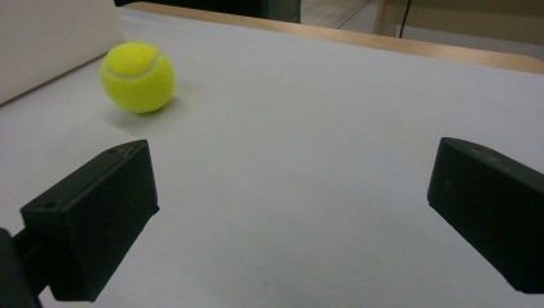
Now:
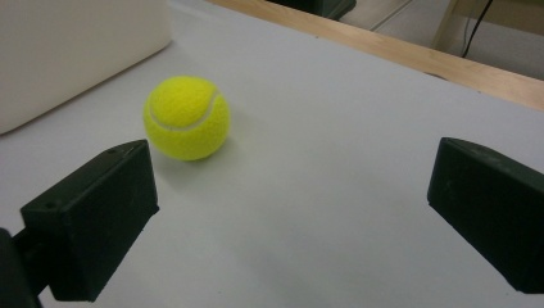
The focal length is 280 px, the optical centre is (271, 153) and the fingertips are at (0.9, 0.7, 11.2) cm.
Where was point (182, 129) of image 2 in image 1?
[133, 77]
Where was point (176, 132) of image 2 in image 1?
[128, 80]
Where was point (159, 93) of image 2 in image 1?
[112, 52]
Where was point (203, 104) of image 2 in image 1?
[149, 58]
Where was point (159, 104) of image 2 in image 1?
[113, 60]
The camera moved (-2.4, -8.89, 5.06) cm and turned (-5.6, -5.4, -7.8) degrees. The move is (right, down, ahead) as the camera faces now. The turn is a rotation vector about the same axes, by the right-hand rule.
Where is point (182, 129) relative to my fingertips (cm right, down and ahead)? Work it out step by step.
In image 1: (133, 77)
Lens distortion: small
Without the rotation = (133, 77) rotated by (5.6, 5.4, 7.8) degrees = (173, 34)
Shift in y = 34 - 129 = -95 px
Pixels from centre = 34 - 153 = -119 px
Depth = (focal length * move down - pixels from centre * move ahead) / shift = (280 * (-8.89) - (-119) * 5.06) / (-95) = (-2489.2 - (-602.14)) / (-95) = -1887.06 / (-95) = 19.9 cm
Right of the camera = (x - centre x) * depth / focal length = (182 - 271) * 19.9 / 280 = -6.3 cm
Down from the camera = (y - centre y) * depth / focal length = (129 - 153) * 19.9 / 280 = -1.7 cm
From the fingertips = (right, down, depth) - fingertips = (-6.3, -1.7, 19.9) - (0.9, 0.7, 11.2) = (-7.2, -2.4, 8.7) cm
Between the fingers? no
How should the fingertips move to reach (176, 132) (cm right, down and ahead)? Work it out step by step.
In image 1: (128, 80)
Lens distortion: small
Without the rotation = (128, 80) rotated by (5.6, 5.4, 7.8) degrees = (168, 37)
Shift in y = 37 - 132 = -95 px
Pixels from centre = 37 - 153 = -116 px
Depth = (focal length * move down - pixels from centre * move ahead) / shift = (280 * (-8.89) - (-116) * 5.06) / (-95) = (-2489.2 - (-586.96)) / (-95) = -1902.24 / (-95) = 20.0 cm
Right of the camera = (x - centre x) * depth / focal length = (176 - 271) * 20.0 / 280 = -6.8 cm
Down from the camera = (y - centre y) * depth / focal length = (132 - 153) * 20.0 / 280 = -1.5 cm
From the fingertips = (right, down, depth) - fingertips = (-6.8, -1.5, 20.0) - (0.9, 0.7, 11.2) = (-7.7, -2.2, 8.8) cm
Between the fingers? no
